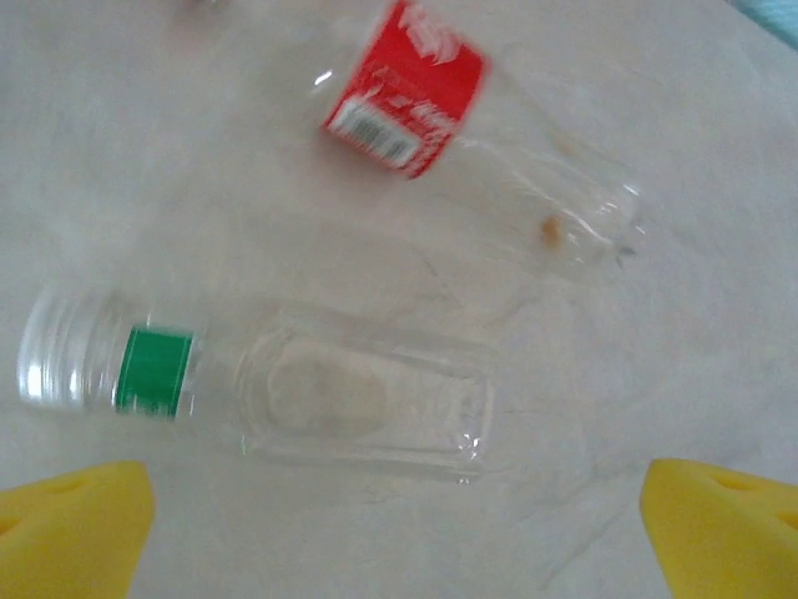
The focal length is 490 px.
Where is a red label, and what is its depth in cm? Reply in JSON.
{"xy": [408, 96], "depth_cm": 18.5}
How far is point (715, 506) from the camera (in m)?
0.074
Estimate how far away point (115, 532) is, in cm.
8.2
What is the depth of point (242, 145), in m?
0.215
